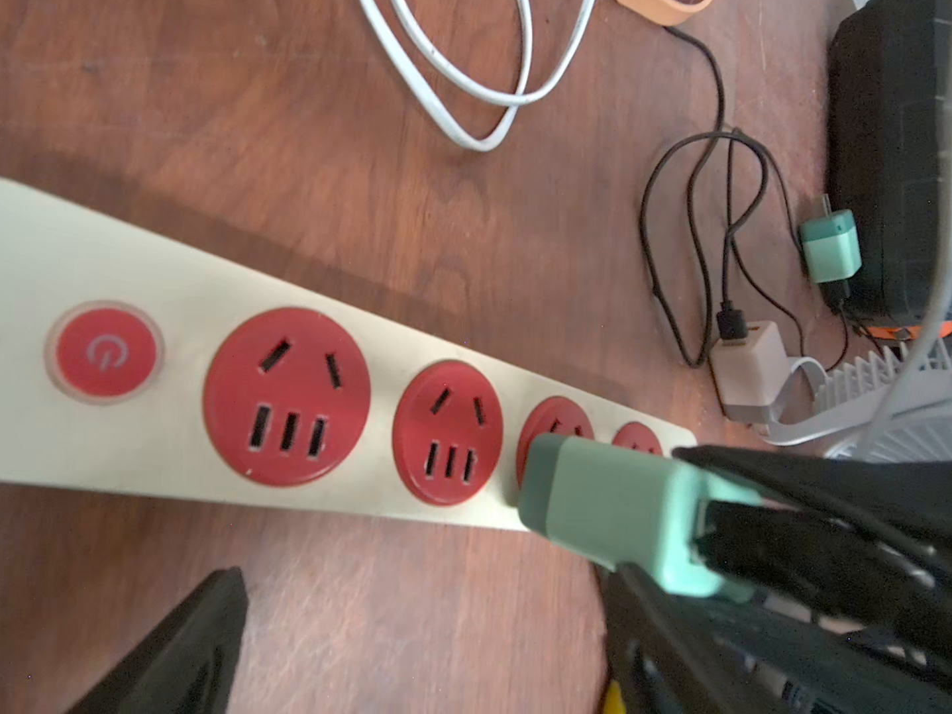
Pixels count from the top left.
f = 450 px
Input: Sighting down the gripper, is the power strip at 38,356 within 40 mm of that line? Reply YES or NO.
Output: NO
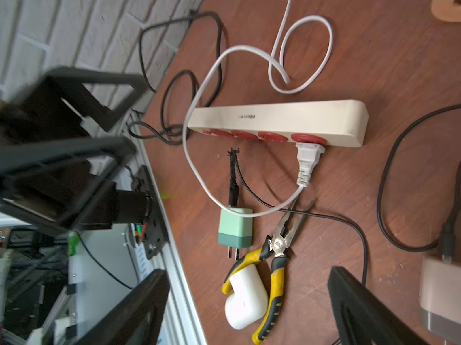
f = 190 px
Input: Sighting down the gripper, is the cream power strip at 326,122 within 30 mm of that line? Reply YES or NO.
Output: NO
